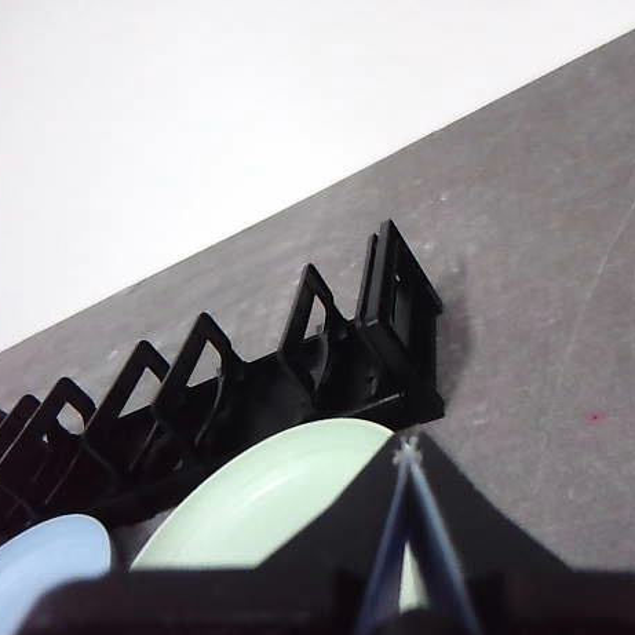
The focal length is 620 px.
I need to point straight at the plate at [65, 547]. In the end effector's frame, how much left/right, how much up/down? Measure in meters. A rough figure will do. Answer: To center the plate at [65, 547] on the tool axis, the gripper moves 0.23 m left and 0.22 m down.
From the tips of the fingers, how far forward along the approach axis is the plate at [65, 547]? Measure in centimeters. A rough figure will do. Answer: 23 cm ahead.
